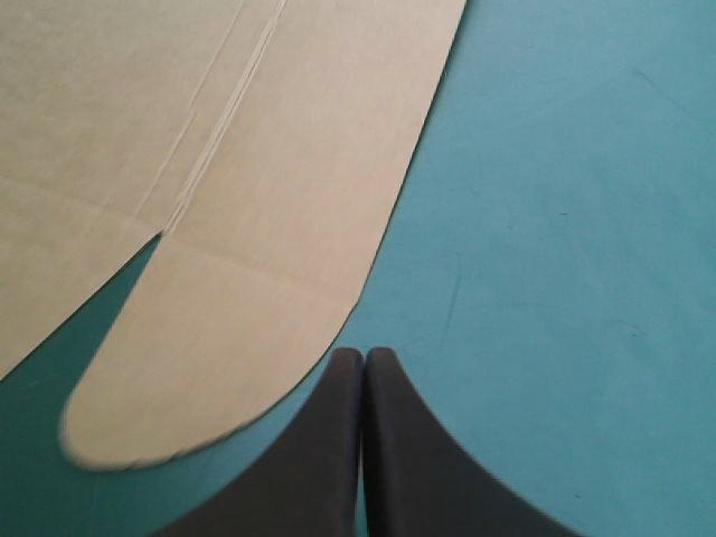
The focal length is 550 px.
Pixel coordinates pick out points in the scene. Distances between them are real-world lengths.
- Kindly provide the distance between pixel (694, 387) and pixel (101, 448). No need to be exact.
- Roughly 23cm.
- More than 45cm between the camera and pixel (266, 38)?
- Nope.
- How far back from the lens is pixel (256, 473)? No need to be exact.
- I'd estimate 7cm.
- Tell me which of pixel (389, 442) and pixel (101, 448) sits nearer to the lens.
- Going with pixel (389, 442).
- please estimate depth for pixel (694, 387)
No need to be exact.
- About 22cm from the camera.
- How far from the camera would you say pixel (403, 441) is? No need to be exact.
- Its depth is about 8cm.
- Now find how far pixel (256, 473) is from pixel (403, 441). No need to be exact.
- The distance is about 2cm.
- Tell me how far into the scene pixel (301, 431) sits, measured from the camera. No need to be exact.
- 8cm or so.
